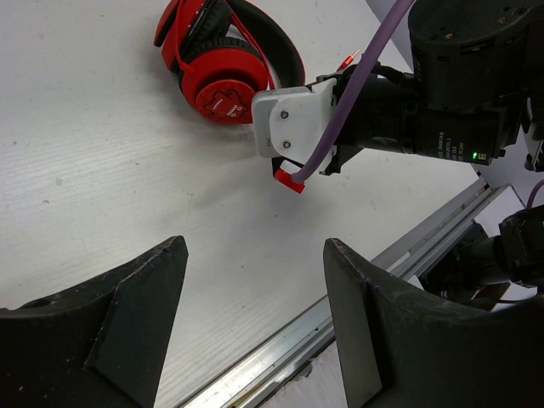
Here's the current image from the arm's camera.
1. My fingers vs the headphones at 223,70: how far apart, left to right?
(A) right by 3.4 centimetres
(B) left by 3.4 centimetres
B
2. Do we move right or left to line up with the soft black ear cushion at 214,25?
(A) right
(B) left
B
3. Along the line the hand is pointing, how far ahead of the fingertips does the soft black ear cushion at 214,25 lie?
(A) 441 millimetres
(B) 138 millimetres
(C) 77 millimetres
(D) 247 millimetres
D
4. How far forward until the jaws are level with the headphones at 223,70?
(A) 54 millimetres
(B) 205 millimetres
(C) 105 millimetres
B
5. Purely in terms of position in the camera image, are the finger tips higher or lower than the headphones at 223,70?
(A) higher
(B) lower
B
